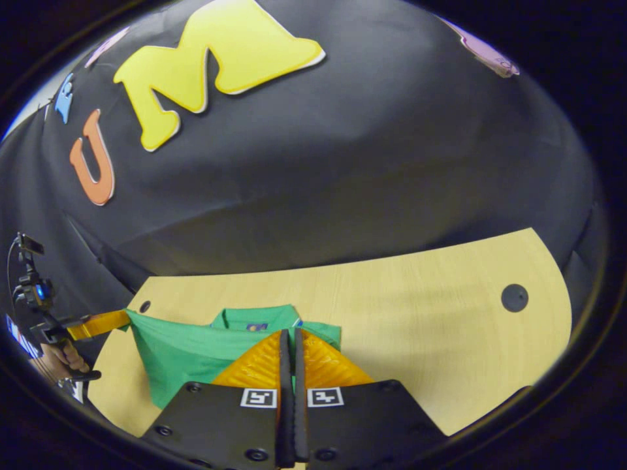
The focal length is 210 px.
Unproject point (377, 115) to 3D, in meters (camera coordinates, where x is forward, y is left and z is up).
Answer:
(0.196, -0.078, 0.156)

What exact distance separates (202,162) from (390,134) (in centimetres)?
26.6

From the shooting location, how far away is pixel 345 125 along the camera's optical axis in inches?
8.37

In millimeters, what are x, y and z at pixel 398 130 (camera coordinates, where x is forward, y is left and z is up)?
(205, -104, 139)

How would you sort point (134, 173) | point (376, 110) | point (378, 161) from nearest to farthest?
1. point (376, 110)
2. point (378, 161)
3. point (134, 173)

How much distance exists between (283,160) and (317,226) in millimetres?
129

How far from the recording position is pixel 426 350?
194 millimetres

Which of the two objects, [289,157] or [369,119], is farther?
[289,157]

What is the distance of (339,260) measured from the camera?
1.254 feet

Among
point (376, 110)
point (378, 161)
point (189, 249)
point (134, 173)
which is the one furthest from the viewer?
point (189, 249)

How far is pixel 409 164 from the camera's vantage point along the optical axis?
0.765 ft

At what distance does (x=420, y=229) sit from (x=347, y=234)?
4.77 inches

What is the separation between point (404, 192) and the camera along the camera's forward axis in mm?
265

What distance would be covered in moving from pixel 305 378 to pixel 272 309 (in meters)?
0.271

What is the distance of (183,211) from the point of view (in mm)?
338

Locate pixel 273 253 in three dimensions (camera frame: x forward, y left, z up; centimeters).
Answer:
(39.0, 7.4, -4.0)

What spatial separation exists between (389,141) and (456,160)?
10.1 cm

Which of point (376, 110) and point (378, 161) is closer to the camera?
point (376, 110)

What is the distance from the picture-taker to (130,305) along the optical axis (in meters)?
0.462

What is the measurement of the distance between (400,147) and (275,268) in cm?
34.2

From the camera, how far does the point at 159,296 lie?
0.461 meters

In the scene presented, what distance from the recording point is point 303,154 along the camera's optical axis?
24.6 centimetres

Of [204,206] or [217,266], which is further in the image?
[217,266]
